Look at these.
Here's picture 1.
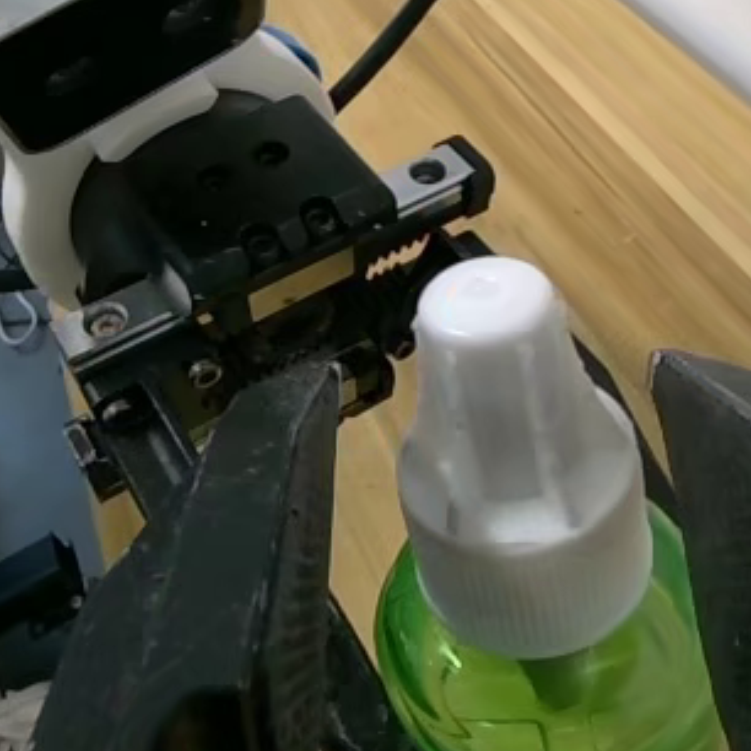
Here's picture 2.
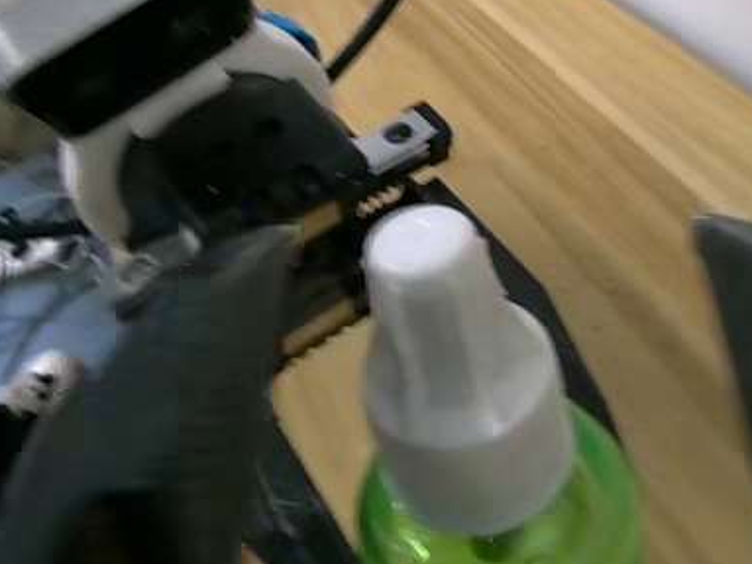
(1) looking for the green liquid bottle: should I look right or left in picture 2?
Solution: Right.
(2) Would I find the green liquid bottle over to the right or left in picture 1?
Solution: Right.
